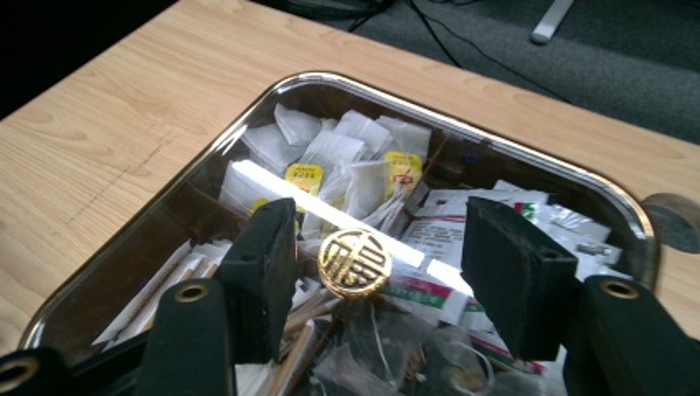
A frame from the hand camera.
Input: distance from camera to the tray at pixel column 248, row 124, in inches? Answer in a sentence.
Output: From the lens, the tray at pixel column 248, row 124 is about 9.7 inches away.
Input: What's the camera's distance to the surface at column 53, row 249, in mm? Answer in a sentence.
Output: The distance from the camera to the surface at column 53, row 249 is 263 millimetres.
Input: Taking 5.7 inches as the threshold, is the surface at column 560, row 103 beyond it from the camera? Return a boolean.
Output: true
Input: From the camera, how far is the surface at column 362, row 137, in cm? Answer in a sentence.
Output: The surface at column 362, row 137 sits 24.9 centimetres from the camera.
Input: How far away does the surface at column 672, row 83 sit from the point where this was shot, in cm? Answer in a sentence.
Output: In this image, the depth of the surface at column 672, row 83 is roughly 125.3 centimetres.
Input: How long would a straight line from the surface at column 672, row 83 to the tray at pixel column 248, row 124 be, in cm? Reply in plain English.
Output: Straight-line distance, the surface at column 672, row 83 to the tray at pixel column 248, row 124: 160.8 centimetres.
